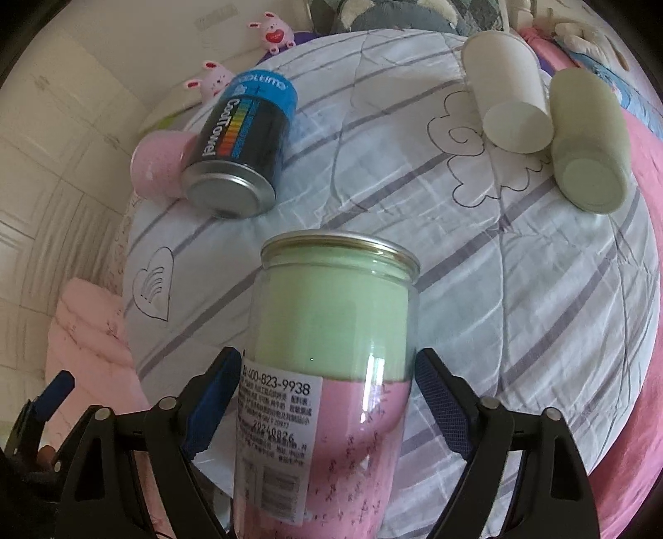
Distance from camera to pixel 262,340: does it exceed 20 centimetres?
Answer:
no
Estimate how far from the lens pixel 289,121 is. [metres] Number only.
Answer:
0.158
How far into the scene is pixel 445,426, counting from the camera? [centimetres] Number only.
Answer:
7.6
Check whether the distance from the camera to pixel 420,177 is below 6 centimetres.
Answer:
no
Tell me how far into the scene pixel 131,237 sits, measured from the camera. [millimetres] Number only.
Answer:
218
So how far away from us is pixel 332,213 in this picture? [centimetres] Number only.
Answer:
15.1
